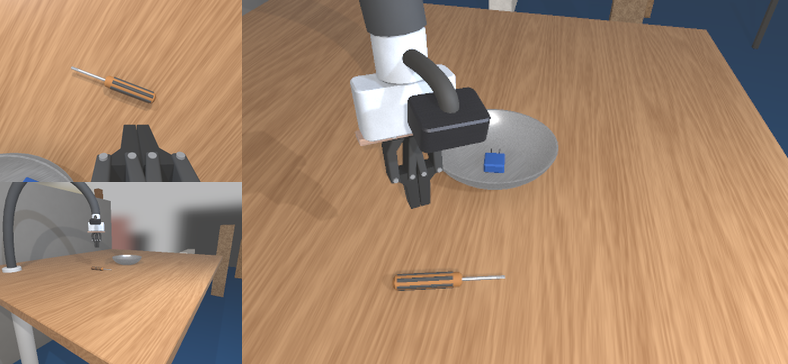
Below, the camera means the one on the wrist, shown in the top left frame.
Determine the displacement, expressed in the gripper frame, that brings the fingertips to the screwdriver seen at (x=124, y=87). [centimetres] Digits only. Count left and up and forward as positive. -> (0.8, 0.7, 10.5)
